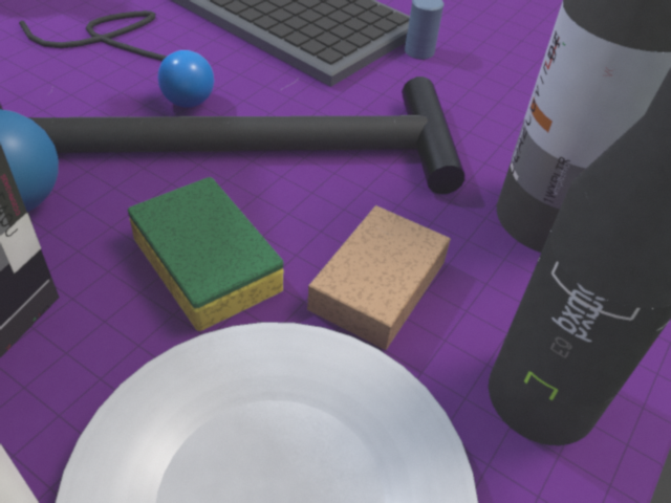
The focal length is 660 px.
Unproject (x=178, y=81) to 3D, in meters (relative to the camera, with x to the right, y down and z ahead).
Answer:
(-0.116, -0.127, 0.493)

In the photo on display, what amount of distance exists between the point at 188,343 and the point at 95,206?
14.4 centimetres

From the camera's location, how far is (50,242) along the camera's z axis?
1.371 feet

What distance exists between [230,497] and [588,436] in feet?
0.614

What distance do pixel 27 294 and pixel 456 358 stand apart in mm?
240

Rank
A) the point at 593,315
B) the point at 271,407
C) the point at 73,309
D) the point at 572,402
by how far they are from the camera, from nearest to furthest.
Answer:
1. the point at 593,315
2. the point at 572,402
3. the point at 271,407
4. the point at 73,309

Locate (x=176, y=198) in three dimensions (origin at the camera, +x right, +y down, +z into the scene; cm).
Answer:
(-9.9, -3.3, 41.3)

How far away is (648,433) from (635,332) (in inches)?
4.37

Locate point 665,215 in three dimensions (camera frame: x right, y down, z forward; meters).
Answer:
(0.116, -0.013, 0.234)

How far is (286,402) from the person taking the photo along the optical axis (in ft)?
1.137

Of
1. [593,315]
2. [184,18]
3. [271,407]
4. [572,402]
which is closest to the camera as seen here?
[593,315]

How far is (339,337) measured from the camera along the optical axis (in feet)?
1.184

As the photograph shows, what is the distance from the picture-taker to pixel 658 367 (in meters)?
0.382

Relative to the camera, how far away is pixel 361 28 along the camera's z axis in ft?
1.951

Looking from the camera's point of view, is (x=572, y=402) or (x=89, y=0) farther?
(x=89, y=0)

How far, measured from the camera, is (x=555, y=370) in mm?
302

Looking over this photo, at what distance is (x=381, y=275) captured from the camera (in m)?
0.385

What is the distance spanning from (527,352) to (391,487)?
0.091 metres

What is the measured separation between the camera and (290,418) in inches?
13.40

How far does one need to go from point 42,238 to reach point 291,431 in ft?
0.686

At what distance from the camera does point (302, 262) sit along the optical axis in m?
0.420

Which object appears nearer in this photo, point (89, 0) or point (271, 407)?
point (271, 407)
